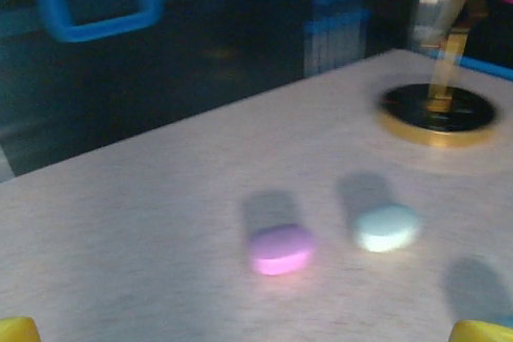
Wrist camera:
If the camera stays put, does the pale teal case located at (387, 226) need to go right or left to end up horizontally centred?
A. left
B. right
A
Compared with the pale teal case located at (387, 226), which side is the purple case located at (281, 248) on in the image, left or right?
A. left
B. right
A
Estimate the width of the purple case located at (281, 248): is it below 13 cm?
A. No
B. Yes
B
